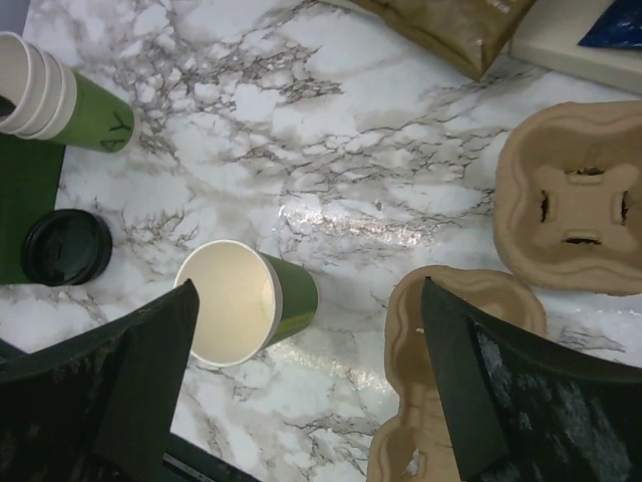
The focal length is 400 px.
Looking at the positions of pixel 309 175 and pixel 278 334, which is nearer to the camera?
pixel 278 334

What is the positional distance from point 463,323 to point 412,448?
0.251 m

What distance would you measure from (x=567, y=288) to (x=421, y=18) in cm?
22.0

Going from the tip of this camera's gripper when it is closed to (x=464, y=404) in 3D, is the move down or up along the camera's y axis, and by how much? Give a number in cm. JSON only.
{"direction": "down", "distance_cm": 2.4}

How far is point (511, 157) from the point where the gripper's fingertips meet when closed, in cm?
16.1

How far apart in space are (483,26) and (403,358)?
9.65 inches

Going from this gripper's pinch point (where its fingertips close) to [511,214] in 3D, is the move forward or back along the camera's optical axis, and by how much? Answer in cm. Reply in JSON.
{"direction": "forward", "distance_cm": 8.1}

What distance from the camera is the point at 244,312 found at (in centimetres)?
35.5

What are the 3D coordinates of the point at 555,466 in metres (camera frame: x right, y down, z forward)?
(0.040, 0.039, 0.068)

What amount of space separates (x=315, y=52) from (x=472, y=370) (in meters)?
0.371

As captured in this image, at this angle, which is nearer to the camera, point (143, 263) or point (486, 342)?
point (486, 342)

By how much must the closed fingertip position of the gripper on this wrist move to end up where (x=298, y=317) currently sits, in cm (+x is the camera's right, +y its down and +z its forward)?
(-1.4, 3.9, 15.9)

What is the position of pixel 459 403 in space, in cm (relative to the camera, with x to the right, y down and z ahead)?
(3.8, 4.5, 11.0)

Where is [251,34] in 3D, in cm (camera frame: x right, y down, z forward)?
(-7.9, -22.7, 42.6)

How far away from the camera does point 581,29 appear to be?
0.278m

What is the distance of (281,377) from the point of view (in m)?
0.371

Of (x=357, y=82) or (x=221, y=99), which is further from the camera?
(x=221, y=99)

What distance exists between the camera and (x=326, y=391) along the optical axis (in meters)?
0.353

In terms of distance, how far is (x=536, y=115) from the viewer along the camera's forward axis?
0.230 meters

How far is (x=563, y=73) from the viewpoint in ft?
0.997

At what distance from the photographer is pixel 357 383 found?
34.2 centimetres

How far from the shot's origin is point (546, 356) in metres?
0.079

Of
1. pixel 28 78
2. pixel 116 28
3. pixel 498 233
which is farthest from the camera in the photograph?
pixel 116 28

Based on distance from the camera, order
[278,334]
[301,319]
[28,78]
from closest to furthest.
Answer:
[278,334] → [301,319] → [28,78]

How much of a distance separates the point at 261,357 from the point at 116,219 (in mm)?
256

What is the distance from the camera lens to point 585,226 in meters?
0.251

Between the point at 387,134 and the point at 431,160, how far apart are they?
0.157ft
